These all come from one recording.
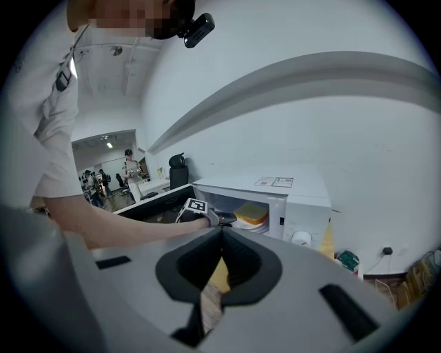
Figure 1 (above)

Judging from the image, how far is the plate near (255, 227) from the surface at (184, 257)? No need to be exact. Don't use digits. Thirty-seven centimetres.
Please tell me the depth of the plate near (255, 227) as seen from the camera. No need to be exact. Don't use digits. Thirty-seven centimetres.
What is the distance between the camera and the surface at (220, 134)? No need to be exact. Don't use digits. Eighty-five centimetres.
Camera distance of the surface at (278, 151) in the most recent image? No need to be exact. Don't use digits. Fifty-nine centimetres.
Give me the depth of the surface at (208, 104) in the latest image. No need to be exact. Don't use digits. Seventy-five centimetres.
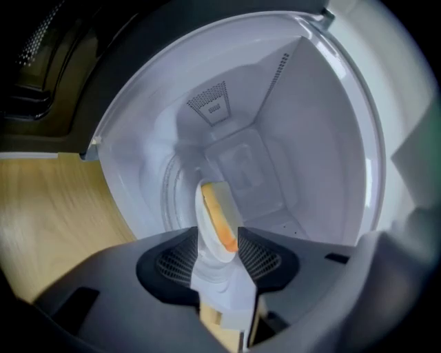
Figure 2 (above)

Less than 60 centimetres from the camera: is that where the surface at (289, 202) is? Yes.
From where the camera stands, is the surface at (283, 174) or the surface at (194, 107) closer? The surface at (194, 107).
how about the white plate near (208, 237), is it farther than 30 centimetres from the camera No.
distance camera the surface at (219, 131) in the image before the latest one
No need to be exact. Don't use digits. Eighty-five centimetres.
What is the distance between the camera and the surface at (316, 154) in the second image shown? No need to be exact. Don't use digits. Thirteen centimetres.
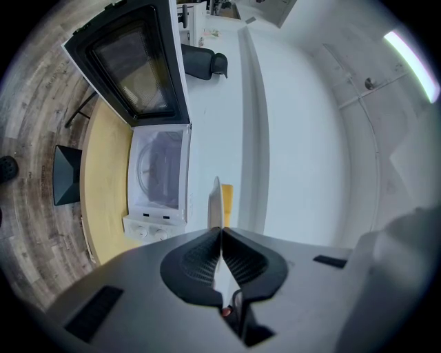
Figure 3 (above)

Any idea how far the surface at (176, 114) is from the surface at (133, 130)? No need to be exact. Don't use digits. Twenty-two centimetres.
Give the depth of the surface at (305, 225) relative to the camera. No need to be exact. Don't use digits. Seventy-six centimetres.
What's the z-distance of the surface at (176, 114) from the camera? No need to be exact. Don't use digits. Twenty-seven centimetres.
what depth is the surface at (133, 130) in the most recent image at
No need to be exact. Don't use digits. Thirty-two centimetres.
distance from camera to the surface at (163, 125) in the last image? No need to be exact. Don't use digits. Thirty-two centimetres.
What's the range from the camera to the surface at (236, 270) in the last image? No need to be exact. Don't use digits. Eight centimetres.
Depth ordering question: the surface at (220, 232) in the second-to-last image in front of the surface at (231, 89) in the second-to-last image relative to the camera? No.
